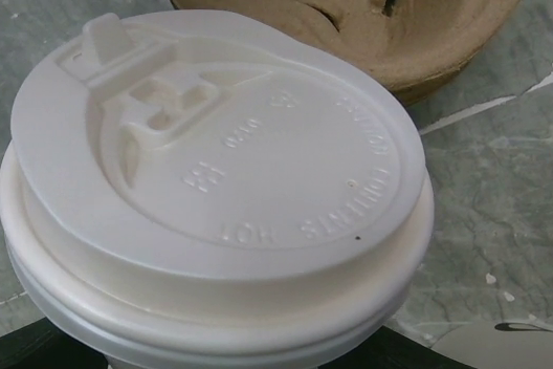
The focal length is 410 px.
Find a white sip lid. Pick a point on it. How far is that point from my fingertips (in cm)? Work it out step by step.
Where the fingertips would meet: pixel (213, 296), depth ~ 14.9 cm
White sip lid: pixel (216, 183), depth ~ 7.2 cm
Forward = object depth - fingertip depth = 7.2 - 14.9 = -7.7 cm
Right of the fingertips ~ 0.3 cm
Down from the fingertips ~ -2.9 cm
Total distance = sqrt(forward**2 + right**2 + down**2) = sqrt((-7.7)**2 + 0.3**2 + (-2.9)**2) = 8.2 cm
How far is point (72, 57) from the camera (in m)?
0.084
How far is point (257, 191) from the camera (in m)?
0.071
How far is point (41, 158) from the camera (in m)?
0.067
